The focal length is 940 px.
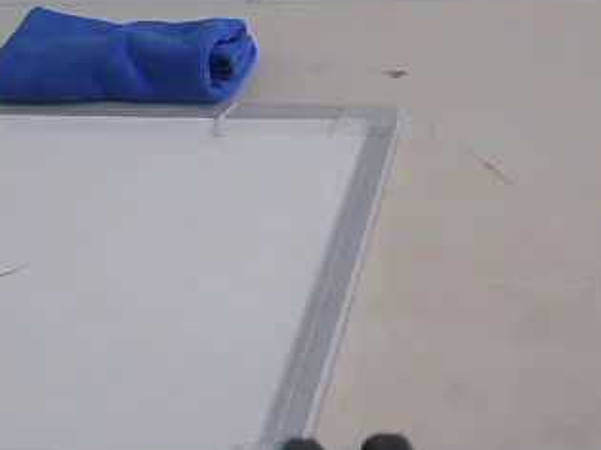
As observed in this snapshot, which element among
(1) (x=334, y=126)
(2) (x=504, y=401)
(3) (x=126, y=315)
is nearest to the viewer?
(2) (x=504, y=401)

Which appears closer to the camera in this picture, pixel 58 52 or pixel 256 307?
pixel 256 307

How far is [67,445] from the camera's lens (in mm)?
363

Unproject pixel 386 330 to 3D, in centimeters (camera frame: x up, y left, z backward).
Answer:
(-4.5, -3.6, -39.3)

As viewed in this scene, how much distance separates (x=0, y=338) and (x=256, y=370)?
0.121m

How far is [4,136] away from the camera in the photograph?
22.54 inches

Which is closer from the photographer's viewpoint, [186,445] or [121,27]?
[186,445]

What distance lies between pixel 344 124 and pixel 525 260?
0.512 ft

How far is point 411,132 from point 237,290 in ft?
0.512

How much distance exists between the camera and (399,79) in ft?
1.881

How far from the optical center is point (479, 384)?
361 mm

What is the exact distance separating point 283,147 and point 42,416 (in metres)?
0.209

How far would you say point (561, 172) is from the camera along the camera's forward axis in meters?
0.471

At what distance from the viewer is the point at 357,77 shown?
1.910 ft

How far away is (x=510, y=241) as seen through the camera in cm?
43.1

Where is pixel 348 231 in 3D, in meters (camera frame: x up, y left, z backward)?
(-0.003, -0.023, -0.450)

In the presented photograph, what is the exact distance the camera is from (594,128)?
500 millimetres

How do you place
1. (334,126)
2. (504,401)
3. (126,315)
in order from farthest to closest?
(334,126), (126,315), (504,401)

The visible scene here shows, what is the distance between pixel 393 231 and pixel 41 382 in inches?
6.81

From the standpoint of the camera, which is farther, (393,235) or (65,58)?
(65,58)

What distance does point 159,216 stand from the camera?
0.482 meters

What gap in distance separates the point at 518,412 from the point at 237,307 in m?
0.132

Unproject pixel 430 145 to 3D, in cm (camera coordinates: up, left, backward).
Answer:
(4.3, -7.1, -50.9)
